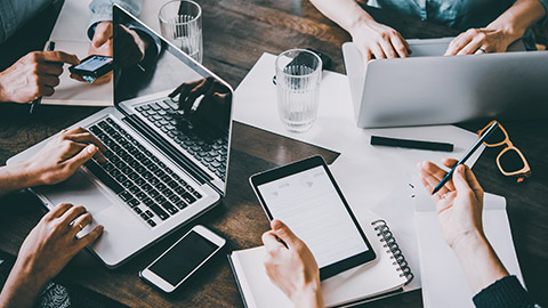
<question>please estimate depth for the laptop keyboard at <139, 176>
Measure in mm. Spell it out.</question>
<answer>one thousand eighty-eight millimetres</answer>
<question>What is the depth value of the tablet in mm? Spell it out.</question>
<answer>one thousand nineteen millimetres</answer>
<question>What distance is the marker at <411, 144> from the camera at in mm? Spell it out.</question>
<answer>one thousand one hundred forty millimetres</answer>
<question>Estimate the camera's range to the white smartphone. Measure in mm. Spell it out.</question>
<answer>nine hundred eighty-nine millimetres</answer>
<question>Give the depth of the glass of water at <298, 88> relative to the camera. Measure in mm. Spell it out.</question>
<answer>one thousand one hundred forty-nine millimetres</answer>
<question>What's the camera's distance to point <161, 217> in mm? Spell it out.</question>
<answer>one thousand thirty-two millimetres</answer>
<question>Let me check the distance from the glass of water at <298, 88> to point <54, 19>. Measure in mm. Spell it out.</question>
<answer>five hundred thirty-five millimetres</answer>
